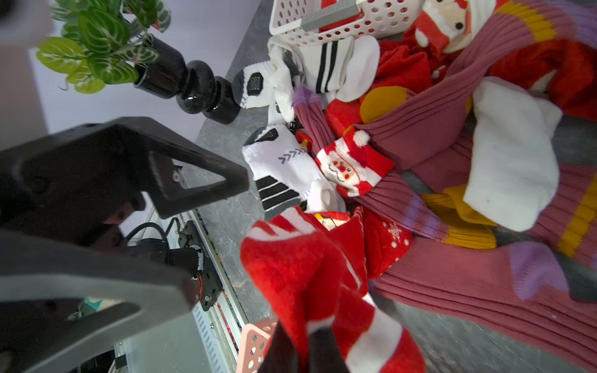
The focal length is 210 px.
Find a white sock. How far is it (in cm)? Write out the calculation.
Position in the image: (515, 171)
Opposite edges: (507, 227), (520, 88)
Apparent size = √((520 − 507)² + (227 − 88)²) = 140 px
Physical size ≈ 11.0 cm
Depth = focal length × physical size ÷ apparent size = 210 × 11.0 ÷ 140 = 16.5 cm
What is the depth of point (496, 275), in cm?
19.3
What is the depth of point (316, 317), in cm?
7.0
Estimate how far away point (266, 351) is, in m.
0.063
